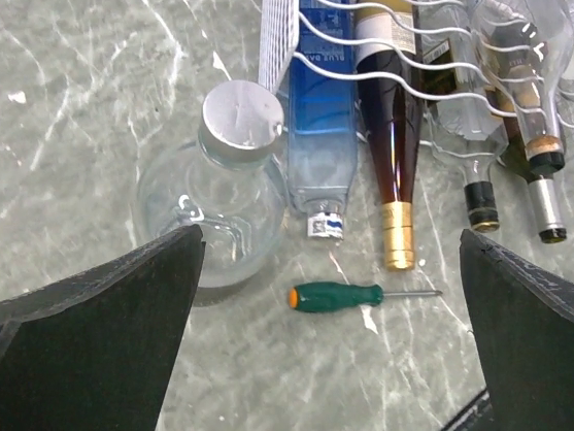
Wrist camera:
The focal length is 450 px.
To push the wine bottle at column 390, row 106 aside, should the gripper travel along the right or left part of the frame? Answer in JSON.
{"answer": "right"}
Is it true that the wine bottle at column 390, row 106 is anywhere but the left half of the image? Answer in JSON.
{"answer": "yes"}
